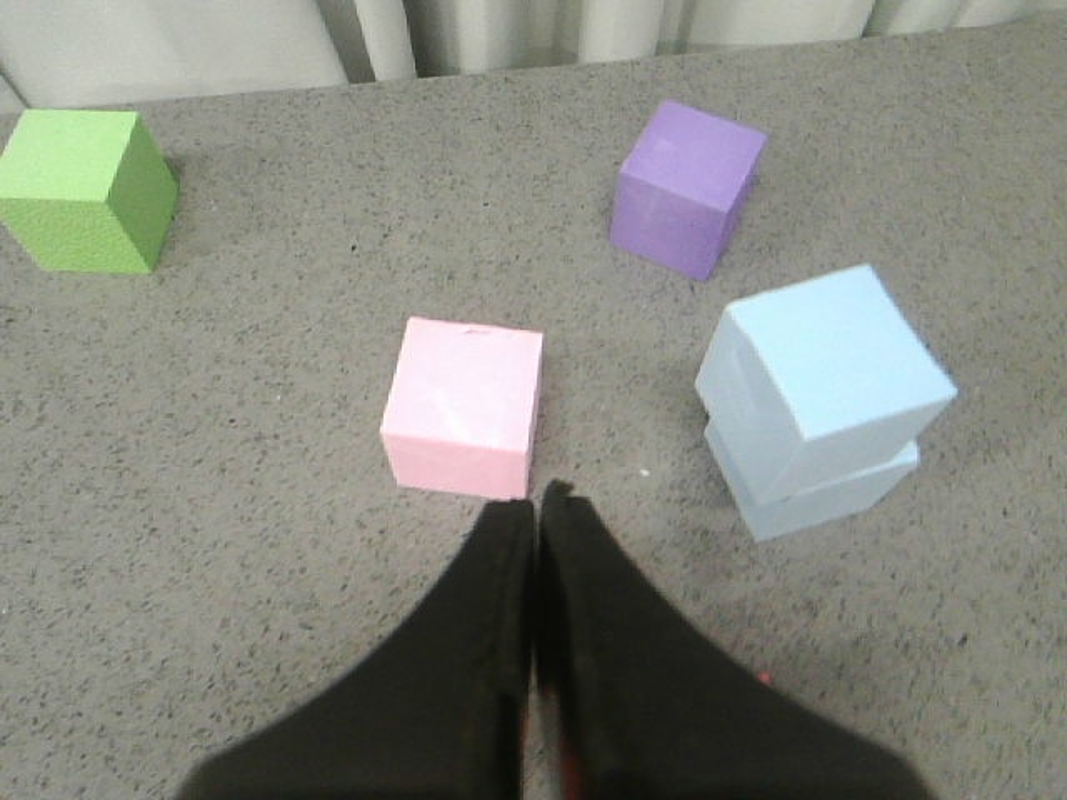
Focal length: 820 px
the pink cube at pixel (464, 407) real width: 6.3 cm
breadth of the pale sky blue block at pixel (826, 370): 8.1 cm
depth reading for the deeper blue block at pixel (834, 492): 34.3 cm
width of the purple cube at pixel (684, 187) in scene: 6.3 cm
distance from the pink cube at pixel (464, 407) to the deeper blue block at pixel (834, 492): 15.9 cm
